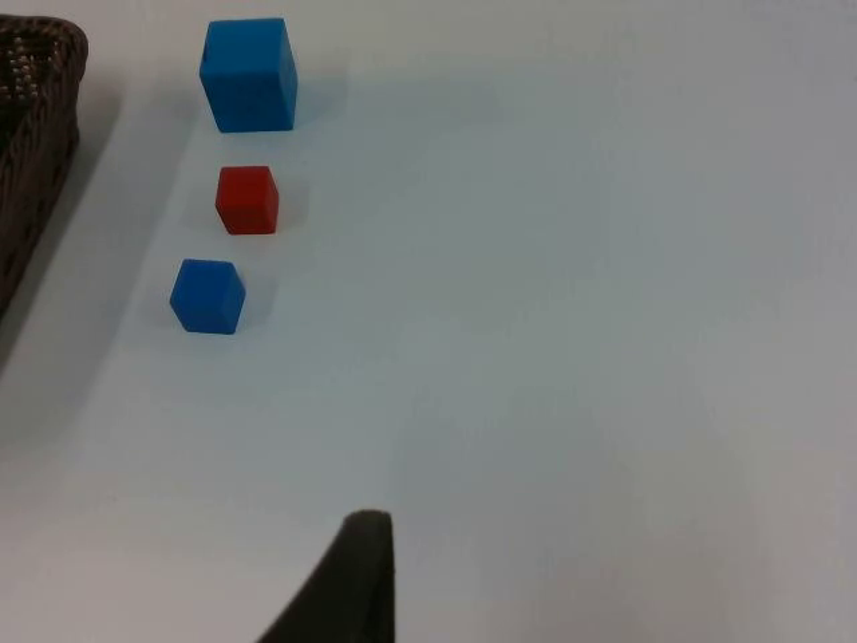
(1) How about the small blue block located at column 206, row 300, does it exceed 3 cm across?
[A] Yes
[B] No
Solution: A
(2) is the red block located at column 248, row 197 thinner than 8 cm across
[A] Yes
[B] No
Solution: A
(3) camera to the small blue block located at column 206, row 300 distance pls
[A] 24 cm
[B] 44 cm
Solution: B
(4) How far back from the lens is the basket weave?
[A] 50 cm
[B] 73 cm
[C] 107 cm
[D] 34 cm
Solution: A
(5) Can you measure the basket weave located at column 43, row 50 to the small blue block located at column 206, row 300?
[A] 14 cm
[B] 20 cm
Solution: B
